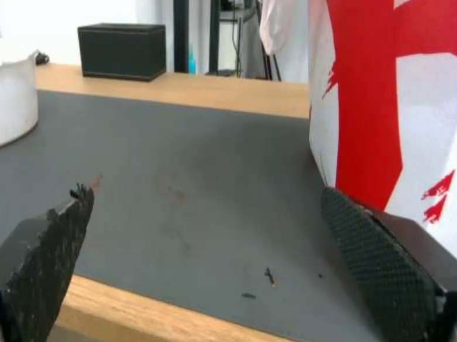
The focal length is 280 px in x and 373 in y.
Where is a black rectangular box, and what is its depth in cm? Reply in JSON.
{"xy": [116, 50], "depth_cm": 71.8}
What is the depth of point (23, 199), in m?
0.33
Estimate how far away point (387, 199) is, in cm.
17.8
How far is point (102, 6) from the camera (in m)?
0.81
